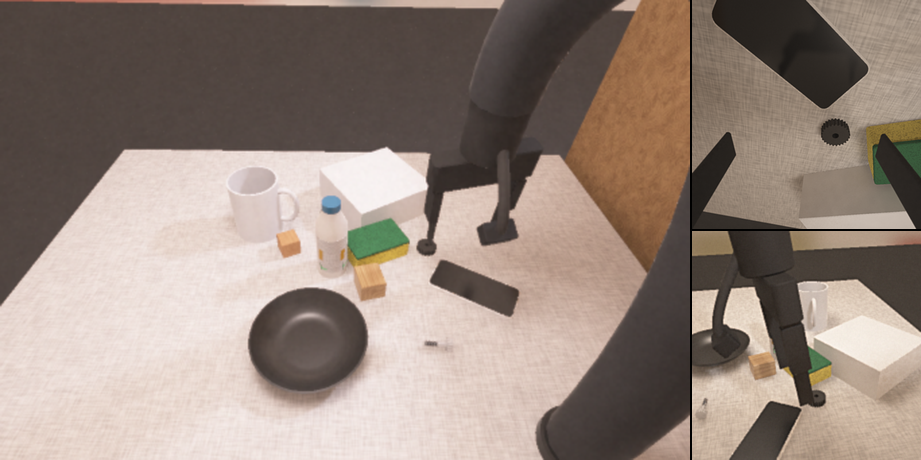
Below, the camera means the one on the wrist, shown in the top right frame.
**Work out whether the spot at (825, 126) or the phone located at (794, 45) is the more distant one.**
The spot at (825, 126) is further away.

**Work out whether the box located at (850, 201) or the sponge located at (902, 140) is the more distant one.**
The box is further away.

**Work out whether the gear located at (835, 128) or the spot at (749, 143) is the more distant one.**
The spot at (749, 143) is further away.

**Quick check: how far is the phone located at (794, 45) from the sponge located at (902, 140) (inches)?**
Estimated: 5.7 inches.

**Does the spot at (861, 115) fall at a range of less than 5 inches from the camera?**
no

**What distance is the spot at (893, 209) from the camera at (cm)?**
Roughly 17.8 centimetres.

